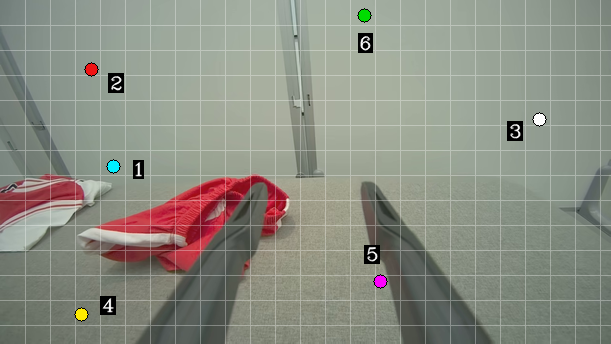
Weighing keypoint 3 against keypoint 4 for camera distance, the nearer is keypoint 4.
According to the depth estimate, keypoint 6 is 23.5 inches from the camera.
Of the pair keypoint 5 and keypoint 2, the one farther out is keypoint 2.
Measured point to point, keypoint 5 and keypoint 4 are 12.5 inches apart.
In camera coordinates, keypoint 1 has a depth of 32.8 inches.
